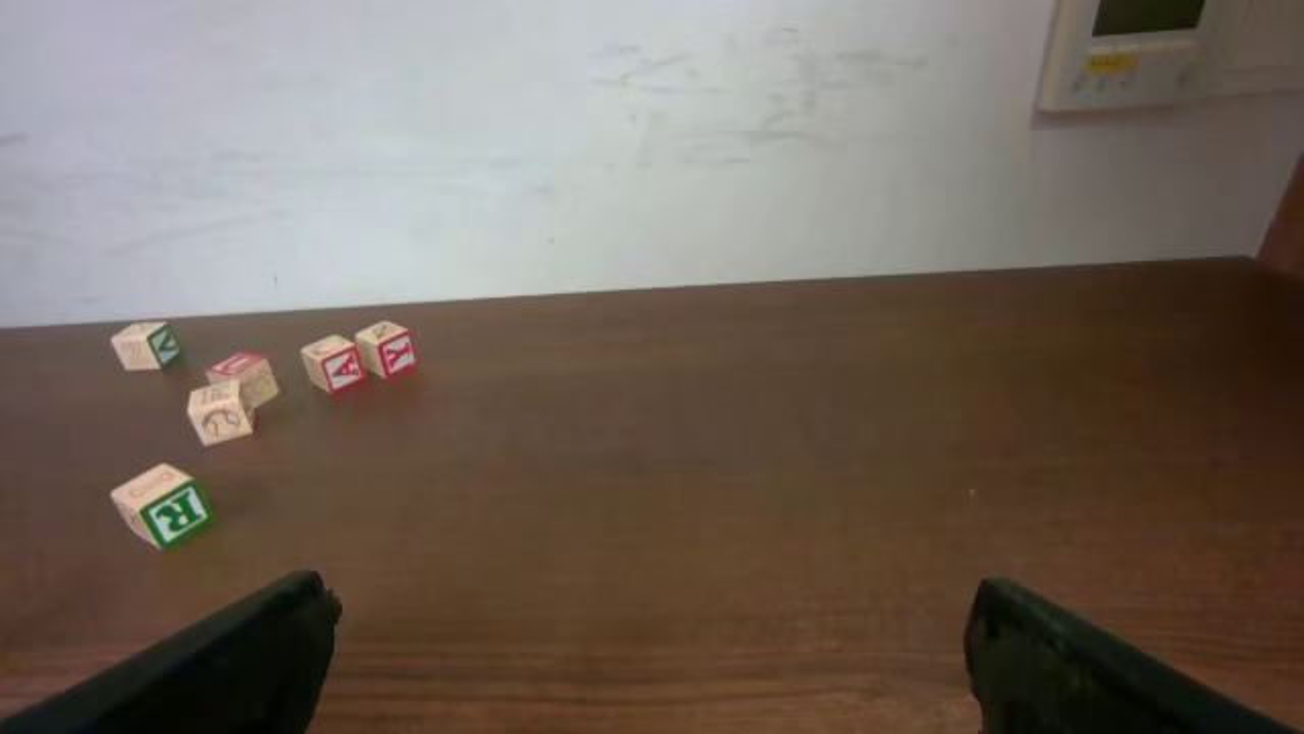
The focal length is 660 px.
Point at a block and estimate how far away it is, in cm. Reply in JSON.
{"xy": [159, 500], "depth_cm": 34.8}
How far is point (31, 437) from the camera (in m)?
0.464
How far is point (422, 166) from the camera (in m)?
0.571
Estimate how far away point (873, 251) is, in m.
0.612
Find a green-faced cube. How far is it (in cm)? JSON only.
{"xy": [147, 345], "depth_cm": 53.4}
